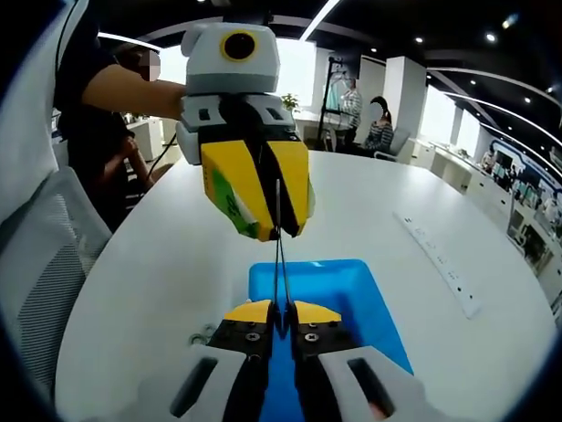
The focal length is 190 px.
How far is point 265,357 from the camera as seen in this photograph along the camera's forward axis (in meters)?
0.06

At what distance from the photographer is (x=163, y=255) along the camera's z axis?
23.5cm

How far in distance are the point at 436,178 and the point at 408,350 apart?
2.993 feet

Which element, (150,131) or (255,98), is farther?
(150,131)

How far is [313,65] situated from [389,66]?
1743 millimetres

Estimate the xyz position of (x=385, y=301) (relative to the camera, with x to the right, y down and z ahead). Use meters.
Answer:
(0.131, 0.114, 0.198)

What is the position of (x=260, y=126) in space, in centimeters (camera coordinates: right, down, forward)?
(-1.2, -4.9, 10.4)

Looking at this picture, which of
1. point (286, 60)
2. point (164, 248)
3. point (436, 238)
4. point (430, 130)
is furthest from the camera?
point (430, 130)

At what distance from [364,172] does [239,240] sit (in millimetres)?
497

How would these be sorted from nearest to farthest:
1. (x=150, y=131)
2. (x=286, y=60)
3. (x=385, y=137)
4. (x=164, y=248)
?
(x=164, y=248) → (x=385, y=137) → (x=150, y=131) → (x=286, y=60)

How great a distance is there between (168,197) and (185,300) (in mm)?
263

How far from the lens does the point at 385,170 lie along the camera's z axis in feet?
2.15

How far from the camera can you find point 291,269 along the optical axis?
182 millimetres

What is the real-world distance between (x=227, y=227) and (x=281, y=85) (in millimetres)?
4193

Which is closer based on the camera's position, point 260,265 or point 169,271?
point 260,265

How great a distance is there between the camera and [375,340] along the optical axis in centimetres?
13.6

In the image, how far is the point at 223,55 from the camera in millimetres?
104

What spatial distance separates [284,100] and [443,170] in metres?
2.82

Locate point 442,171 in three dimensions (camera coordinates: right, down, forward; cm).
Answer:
(250.0, -63.7, 218.0)

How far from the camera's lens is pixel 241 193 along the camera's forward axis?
6.7 cm

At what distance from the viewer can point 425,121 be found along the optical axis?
344.8cm

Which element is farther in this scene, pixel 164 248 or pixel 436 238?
pixel 436 238

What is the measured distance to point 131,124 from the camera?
233.4cm
